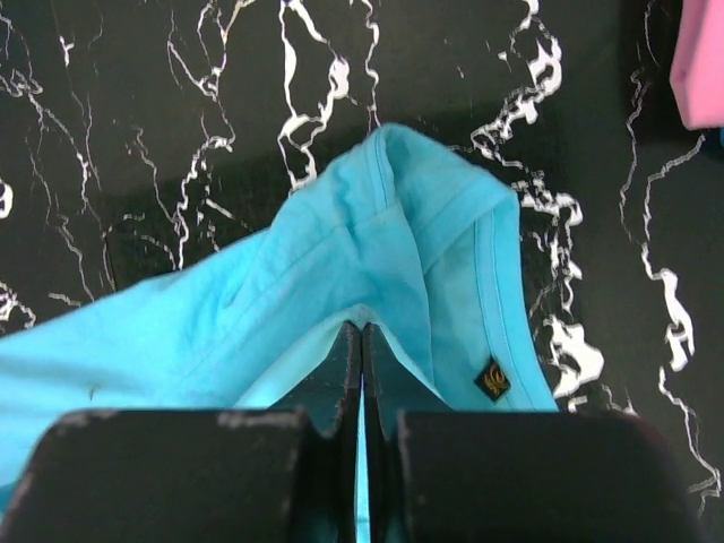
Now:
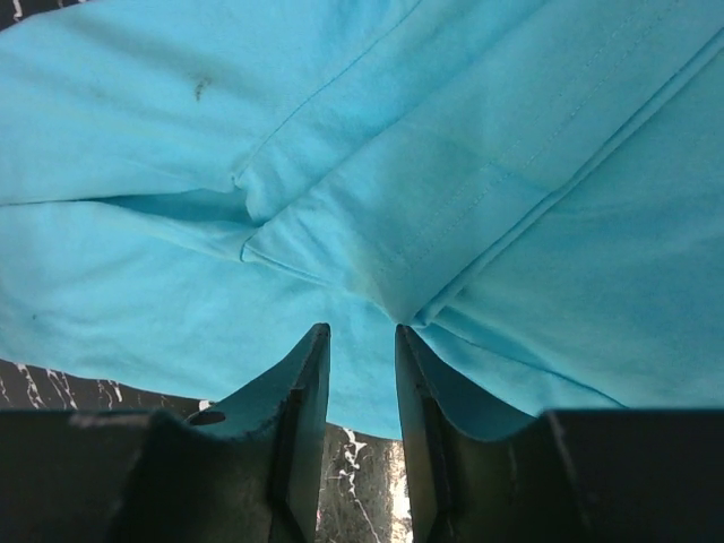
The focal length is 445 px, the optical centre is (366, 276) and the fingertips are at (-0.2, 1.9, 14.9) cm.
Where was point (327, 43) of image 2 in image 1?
[182, 352]
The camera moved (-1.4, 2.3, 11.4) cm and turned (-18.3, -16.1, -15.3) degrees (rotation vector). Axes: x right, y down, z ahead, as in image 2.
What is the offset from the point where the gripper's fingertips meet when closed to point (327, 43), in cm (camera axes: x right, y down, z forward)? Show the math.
Match in image 1: (182, 352)
Lens distortion: small
Corrected for the turn = (182, 352) rotated by (18.3, 16.1, 15.3) degrees = (321, 177)
Parallax in y = 177 − 43 = 134 px
Pixels from centre = 177 − 276 = -99 px
Depth = (focal length × move down − pixels from centre × move ahead) / parallax = (445 × 2.3 − (-99) × 11.4) / 134 = (1023.5 − (-1128.6)) / 134 = 2152.1 / 134 = 16.1 cm
Right of the camera = (x − centre x) × depth / focal length = (327 − 366) × 16.1 / 445 = -1.4 cm
Down from the camera = (y − centre y) × depth / focal length = (43 − 276) × 16.1 / 445 = -8.4 cm
From the fingertips = (right, down, depth) − fingertips = (-1.4, -8.4, 16.1) − (-0.2, 1.9, 14.9) = (-1.2, -10.3, 1.2) cm
Between the fingers? no
